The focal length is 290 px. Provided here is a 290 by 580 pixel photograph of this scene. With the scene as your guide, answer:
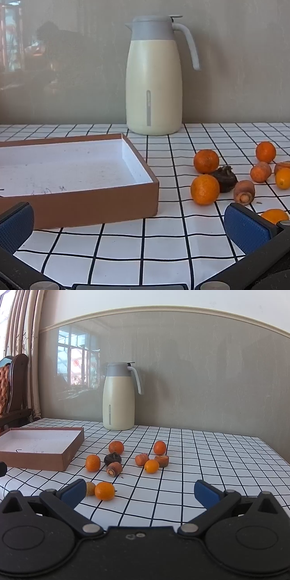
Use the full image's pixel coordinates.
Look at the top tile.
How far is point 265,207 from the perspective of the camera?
357 mm

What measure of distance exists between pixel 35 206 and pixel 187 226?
0.176m

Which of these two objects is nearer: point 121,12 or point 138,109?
point 138,109

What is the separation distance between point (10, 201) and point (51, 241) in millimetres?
64

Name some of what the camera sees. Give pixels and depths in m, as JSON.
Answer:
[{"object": "shallow brown cardboard box", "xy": [36, 178], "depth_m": 0.443}]

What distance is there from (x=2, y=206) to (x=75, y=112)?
0.532 m

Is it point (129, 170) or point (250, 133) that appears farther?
point (250, 133)

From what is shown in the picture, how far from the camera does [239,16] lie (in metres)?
0.707

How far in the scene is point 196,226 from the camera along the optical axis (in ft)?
1.081

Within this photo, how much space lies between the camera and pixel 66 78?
773mm

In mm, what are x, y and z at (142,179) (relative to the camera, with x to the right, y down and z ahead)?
(-3, 49, 401)

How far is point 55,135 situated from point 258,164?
46.5 centimetres

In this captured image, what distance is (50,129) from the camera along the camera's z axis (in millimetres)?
725

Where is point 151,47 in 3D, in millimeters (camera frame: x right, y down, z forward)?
(15, -213, 613)

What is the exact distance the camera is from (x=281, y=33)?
0.715 m

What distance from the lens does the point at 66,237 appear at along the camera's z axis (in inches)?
12.12

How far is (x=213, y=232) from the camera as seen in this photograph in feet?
1.034

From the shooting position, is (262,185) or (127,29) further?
(127,29)
